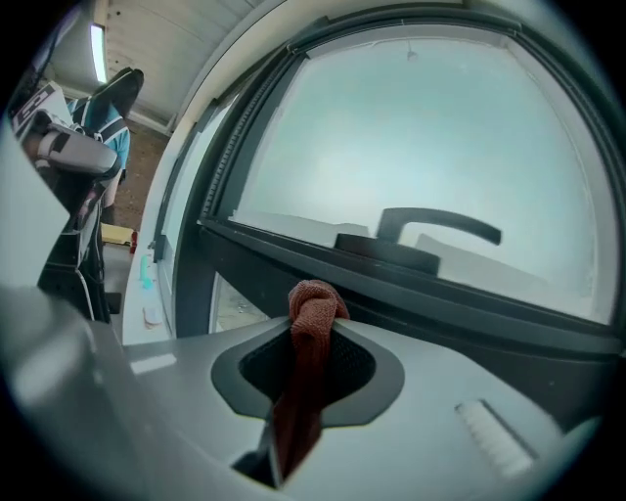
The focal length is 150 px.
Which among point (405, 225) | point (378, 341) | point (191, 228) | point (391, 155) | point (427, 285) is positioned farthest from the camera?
point (191, 228)

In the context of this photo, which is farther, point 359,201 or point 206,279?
point 206,279

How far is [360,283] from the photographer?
111mm

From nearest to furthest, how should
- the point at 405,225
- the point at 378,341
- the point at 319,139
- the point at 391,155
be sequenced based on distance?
the point at 378,341, the point at 405,225, the point at 391,155, the point at 319,139

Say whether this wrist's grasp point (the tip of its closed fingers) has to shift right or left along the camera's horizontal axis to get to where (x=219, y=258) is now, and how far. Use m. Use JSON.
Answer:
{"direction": "left", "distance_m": 0.178}

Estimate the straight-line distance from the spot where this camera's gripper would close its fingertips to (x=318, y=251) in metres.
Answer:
0.071

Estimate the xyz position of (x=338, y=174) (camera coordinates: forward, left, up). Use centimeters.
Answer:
(22.8, -4.2, 11.8)

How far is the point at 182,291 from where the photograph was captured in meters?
0.330

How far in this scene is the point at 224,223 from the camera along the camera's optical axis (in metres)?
0.277

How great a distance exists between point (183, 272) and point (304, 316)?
0.427 m

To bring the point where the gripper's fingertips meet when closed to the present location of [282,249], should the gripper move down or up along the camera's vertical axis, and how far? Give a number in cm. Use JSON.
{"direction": "up", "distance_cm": 5.0}

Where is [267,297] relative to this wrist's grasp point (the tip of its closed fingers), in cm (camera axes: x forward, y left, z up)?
(7.4, 5.2, -1.3)

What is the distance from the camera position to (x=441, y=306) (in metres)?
0.078

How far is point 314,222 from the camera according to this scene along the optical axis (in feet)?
0.777

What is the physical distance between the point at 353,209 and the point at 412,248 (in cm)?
10.2

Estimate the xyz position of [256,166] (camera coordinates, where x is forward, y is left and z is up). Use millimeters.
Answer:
(364, 156, 219)

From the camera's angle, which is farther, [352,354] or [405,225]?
[405,225]

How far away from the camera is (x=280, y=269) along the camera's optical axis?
17.4 cm

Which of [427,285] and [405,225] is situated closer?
[427,285]

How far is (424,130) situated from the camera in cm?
16.0

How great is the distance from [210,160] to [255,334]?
442 mm

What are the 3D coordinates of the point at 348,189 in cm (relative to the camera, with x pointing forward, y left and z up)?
(21.5, -5.4, 8.7)

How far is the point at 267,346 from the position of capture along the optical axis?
0.065m

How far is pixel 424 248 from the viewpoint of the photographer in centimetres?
15.2

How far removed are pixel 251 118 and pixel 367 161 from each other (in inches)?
14.65

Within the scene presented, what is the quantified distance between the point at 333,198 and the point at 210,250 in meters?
0.281

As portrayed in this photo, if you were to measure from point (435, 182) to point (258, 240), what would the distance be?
245 millimetres
